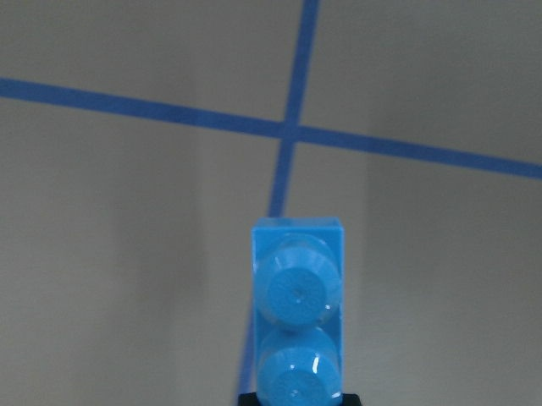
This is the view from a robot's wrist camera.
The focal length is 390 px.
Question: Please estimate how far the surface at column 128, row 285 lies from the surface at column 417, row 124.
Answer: 20.5 cm

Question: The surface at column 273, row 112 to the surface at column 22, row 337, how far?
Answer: 19.8 cm

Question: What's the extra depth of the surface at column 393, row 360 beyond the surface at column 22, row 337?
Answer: 4.4 cm

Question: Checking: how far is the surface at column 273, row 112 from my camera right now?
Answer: 23.4 cm

